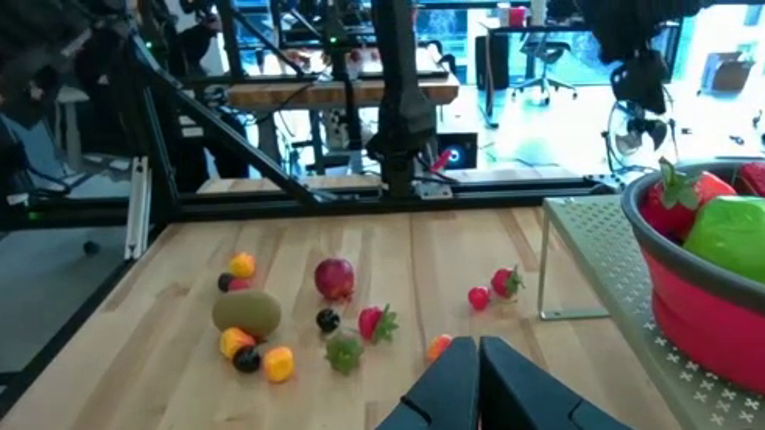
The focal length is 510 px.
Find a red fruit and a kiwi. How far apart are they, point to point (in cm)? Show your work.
Red fruit: at (334, 273), depth ≈ 58.2 cm
Kiwi: at (246, 309), depth ≈ 51.4 cm
Difference in the image plane ≈ 8.3 cm
Depth difference = 58.2 − 51.4 = 6.8 cm
Total distance = √(difference in the image plane² + depth difference²) = √(8.3² + 6.8²) = 10.7 cm
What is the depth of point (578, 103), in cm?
401.4
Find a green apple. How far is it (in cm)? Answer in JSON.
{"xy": [748, 236], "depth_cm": 27.0}
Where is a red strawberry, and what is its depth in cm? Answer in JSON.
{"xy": [507, 281], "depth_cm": 59.1}
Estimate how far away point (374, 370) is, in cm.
49.1
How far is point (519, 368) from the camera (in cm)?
8.7
